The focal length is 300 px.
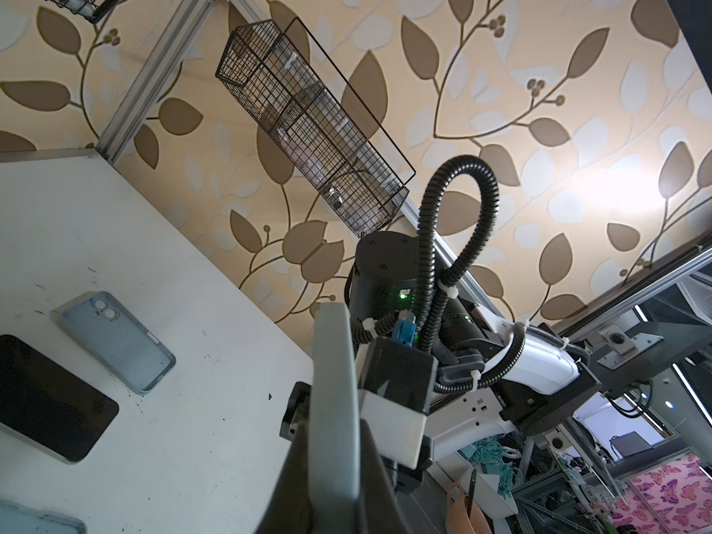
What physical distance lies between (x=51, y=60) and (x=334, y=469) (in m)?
0.653

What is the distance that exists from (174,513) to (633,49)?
98.9 centimetres

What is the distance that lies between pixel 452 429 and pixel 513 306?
397mm

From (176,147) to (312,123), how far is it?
326 millimetres

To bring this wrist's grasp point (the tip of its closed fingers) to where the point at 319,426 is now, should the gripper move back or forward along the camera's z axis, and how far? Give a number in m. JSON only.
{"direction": "back", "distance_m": 0.028}

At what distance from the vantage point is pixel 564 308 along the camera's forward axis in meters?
0.754

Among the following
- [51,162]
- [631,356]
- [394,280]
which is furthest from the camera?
[631,356]

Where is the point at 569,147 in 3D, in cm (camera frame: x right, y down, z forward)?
(42.5, -22.4, 63.2)

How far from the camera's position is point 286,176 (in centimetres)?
66.6

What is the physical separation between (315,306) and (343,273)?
116mm

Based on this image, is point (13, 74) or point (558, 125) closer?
point (13, 74)

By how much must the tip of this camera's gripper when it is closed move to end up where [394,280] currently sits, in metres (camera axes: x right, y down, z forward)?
(0.037, -0.041, 0.139)

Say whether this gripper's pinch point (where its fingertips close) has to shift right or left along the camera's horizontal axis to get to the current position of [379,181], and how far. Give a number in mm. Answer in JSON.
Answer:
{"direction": "right", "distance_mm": 53}

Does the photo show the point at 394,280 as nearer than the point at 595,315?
Yes

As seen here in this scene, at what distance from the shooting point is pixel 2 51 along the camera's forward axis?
349 mm

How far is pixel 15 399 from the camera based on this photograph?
0.276 m

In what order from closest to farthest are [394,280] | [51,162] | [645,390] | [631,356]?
[394,280]
[51,162]
[645,390]
[631,356]

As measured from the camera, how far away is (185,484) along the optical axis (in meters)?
0.363

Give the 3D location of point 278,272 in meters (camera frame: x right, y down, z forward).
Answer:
(-0.201, 0.013, 0.745)

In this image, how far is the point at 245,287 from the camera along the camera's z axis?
760mm

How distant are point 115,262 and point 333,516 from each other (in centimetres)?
57.2

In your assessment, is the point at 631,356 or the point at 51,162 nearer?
the point at 51,162

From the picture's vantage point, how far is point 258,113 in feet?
1.834

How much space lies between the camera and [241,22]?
56.4 centimetres

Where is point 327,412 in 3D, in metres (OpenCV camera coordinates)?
(-0.007, 0.031, 0.068)

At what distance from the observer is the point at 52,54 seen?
15.78 inches

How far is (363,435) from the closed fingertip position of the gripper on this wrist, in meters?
0.015
